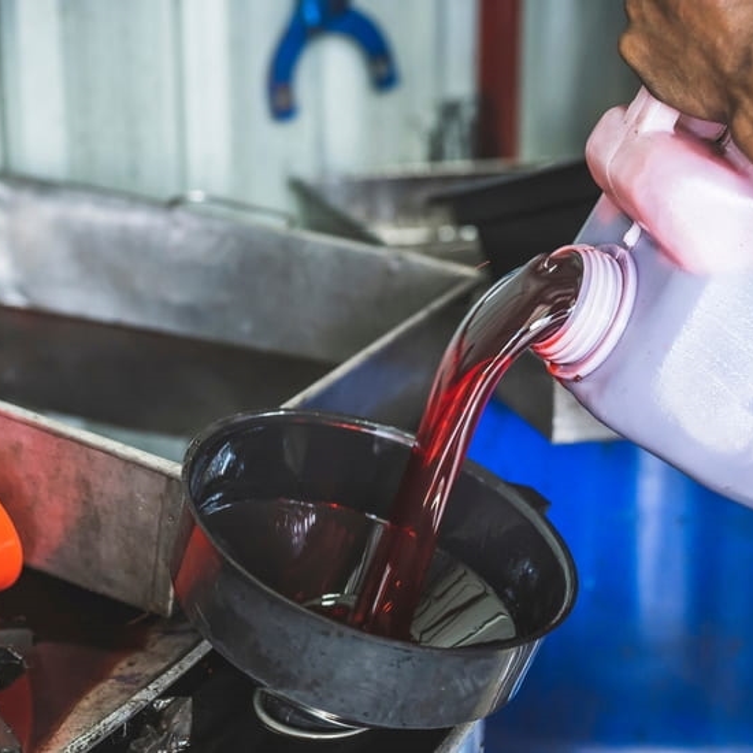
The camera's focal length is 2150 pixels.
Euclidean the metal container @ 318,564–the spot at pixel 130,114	98 cm
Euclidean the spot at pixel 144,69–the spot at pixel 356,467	97 cm
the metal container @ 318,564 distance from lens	130 cm
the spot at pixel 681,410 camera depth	120 cm
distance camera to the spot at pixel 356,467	131 cm
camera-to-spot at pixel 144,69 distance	219 cm
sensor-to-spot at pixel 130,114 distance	218 cm
